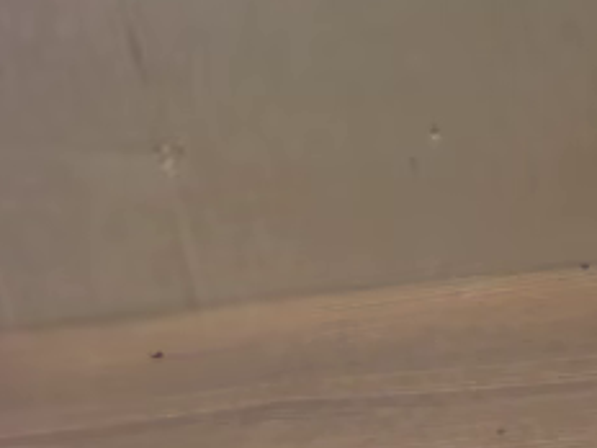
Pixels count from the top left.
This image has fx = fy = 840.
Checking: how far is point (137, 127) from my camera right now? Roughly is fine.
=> 25 inches.
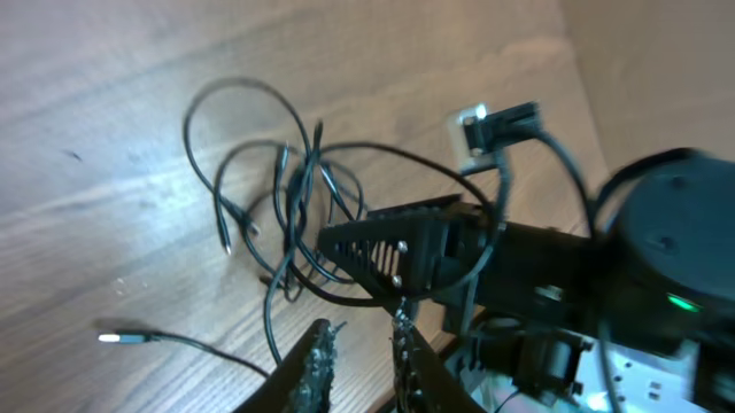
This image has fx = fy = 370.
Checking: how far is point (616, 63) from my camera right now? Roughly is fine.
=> 29 inches.
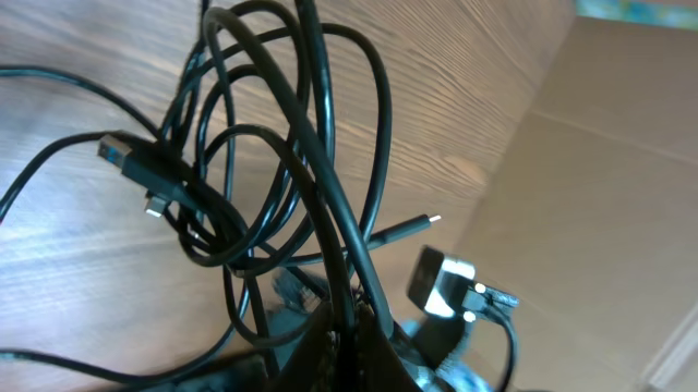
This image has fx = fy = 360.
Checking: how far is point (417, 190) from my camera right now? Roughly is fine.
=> 25 inches.
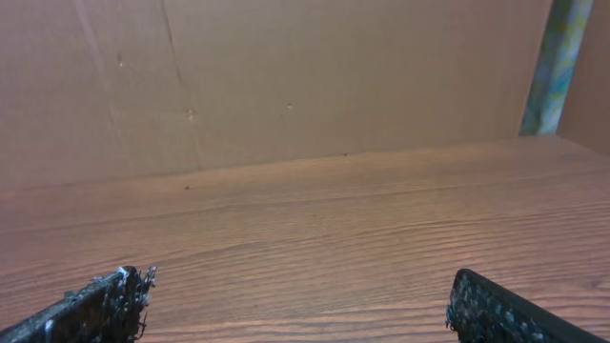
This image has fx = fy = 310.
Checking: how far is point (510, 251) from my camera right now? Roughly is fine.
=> 14 inches.
